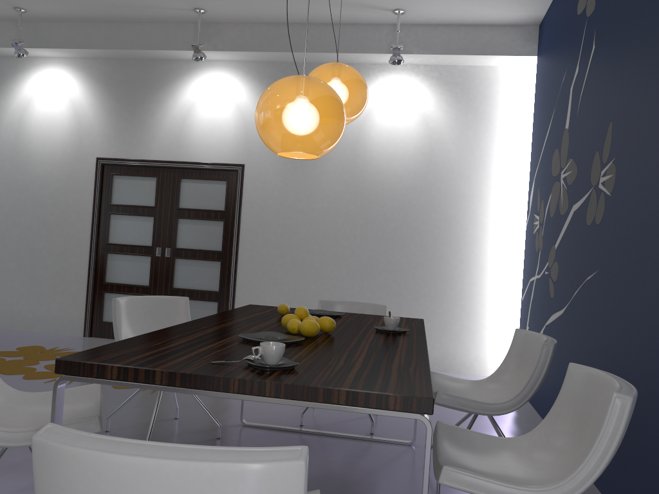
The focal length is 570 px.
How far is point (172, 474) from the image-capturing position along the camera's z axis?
95 centimetres

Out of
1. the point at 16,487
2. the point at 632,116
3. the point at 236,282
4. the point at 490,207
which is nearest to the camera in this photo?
the point at 16,487

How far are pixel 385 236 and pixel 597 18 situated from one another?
2977 millimetres

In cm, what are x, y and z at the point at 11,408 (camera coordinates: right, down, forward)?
(-123, 63, 221)

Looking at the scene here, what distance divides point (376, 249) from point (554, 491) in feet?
14.4

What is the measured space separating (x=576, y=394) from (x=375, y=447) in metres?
1.64

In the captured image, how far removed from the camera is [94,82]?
6567 mm

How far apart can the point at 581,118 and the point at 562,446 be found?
2.55 meters

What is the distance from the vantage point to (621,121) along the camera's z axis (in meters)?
3.05

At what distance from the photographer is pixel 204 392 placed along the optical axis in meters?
1.64

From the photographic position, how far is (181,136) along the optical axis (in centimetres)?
640

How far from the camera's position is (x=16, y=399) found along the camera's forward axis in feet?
7.54

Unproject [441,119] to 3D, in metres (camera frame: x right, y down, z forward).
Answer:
(1.17, -1.34, 5.97)

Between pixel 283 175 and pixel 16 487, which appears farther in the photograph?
pixel 283 175

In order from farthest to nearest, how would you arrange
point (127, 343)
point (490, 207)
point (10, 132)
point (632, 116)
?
point (10, 132), point (490, 207), point (632, 116), point (127, 343)

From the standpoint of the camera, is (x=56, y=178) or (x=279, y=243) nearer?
(x=279, y=243)

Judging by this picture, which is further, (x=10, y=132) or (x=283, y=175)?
(x=10, y=132)

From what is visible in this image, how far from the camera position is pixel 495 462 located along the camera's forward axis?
6.60ft

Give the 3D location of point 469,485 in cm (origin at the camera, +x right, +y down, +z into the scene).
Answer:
(43, 73, 175)

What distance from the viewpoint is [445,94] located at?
597 centimetres

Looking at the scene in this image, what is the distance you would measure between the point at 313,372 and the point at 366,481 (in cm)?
143

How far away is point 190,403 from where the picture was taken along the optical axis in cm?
411

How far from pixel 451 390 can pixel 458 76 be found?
3919 millimetres
